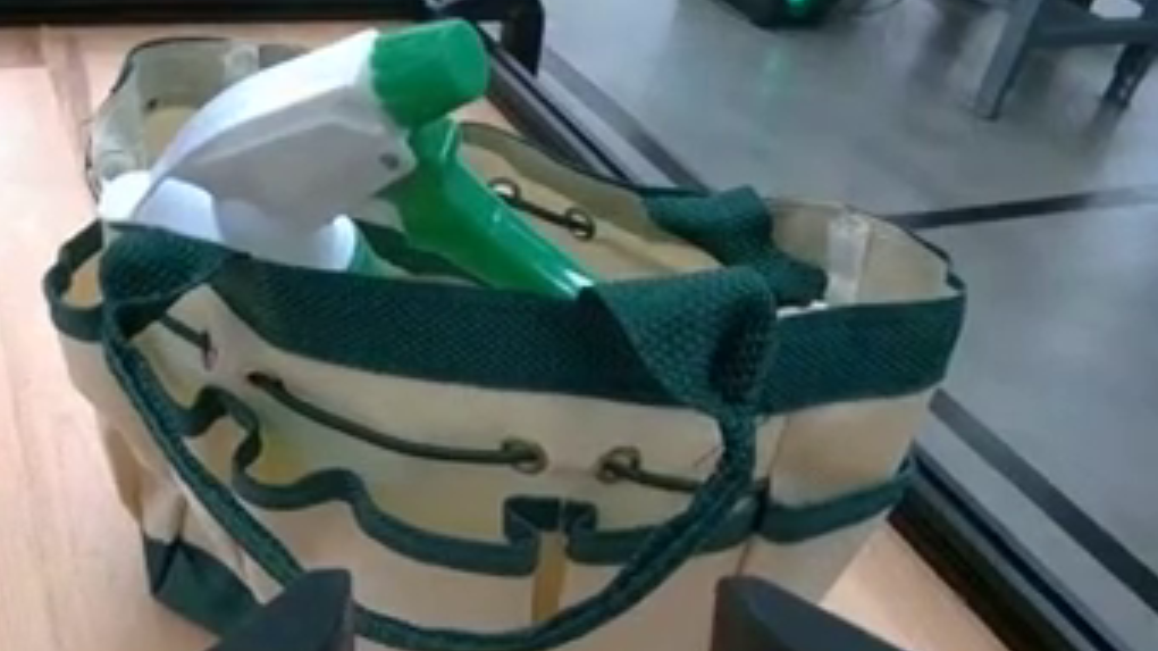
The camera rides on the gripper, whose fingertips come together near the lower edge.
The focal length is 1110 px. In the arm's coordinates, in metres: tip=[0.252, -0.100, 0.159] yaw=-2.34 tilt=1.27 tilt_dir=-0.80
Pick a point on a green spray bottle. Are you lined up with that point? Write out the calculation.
Green spray bottle: pixel (379, 155)
Spot straight below the gripper: below the image
Offset right in the image ~ -0.023 m
Offset up in the image ~ 0.143 m
Image right, in the arm's axes = (cos(yaw), sin(yaw)) = (cos(-2.34), sin(-2.34)) = (-0.696, -0.718)
Image up, in the arm's axes = (-sin(yaw), cos(yaw)) = (0.718, -0.696)
Move = offset right * image right + offset up * image up = -0.023 * (-0.696, -0.718) + 0.143 * (0.718, -0.696) = (0.119, -0.083) m
New position = tip + move = (0.252, -0.100) + (0.119, -0.083) = (0.371, -0.183) m
Length of the move = sqrt(0.119**2 + (-0.083)**2) = 0.145 m
Lined up (within 0.02 m)? 0.145 >= 0.02, so no
